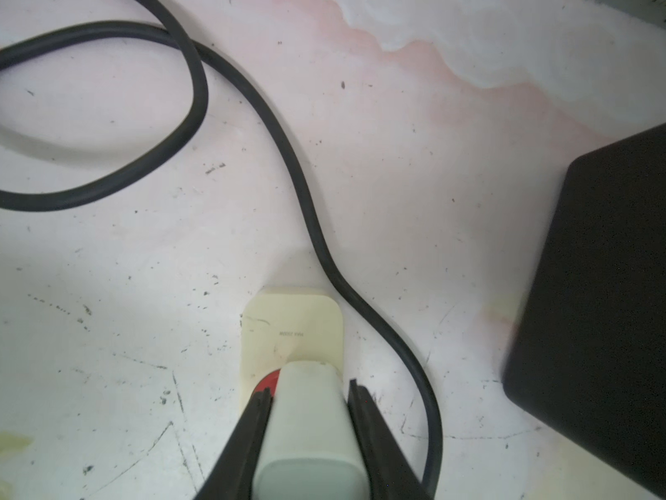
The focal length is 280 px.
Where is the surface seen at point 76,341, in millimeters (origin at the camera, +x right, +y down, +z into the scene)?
(-131, 44, 130)

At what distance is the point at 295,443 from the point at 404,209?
0.431 feet

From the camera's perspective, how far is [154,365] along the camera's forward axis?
0.450 feet

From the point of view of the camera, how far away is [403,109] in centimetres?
17.1

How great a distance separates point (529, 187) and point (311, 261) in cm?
14.1

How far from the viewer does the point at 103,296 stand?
13.3cm

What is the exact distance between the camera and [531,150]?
18.6 cm

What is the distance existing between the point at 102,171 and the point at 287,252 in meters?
0.106

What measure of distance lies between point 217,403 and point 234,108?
0.149 meters

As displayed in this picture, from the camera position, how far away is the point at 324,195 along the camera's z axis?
0.159 meters

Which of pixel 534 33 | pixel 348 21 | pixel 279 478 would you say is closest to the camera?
pixel 279 478

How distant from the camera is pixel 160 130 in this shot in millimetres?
142

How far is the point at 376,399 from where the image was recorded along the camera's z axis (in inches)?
6.28

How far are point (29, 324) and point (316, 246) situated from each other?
0.150 m

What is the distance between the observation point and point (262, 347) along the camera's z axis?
0.396ft

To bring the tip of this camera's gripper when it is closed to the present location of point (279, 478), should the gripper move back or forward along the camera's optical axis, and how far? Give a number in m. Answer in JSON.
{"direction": "back", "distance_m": 0.038}

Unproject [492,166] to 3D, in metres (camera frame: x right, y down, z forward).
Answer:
(0.096, -0.047, 0.180)

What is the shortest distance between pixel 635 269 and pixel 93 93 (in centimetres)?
26.6

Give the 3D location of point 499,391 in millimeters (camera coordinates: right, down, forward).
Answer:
(95, 76, 174)

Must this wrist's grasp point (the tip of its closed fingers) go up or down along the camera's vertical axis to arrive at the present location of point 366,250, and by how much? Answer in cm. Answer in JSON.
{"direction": "up", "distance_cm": 4.9}

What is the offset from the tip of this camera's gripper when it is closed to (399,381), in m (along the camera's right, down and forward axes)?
(0.046, 0.019, 0.067)

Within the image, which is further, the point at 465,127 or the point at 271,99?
the point at 465,127

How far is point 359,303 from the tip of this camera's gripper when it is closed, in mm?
68

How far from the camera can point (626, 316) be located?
0.409 feet

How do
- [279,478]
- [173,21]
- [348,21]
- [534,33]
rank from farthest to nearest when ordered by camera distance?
[534,33], [348,21], [173,21], [279,478]

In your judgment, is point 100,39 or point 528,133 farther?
point 528,133
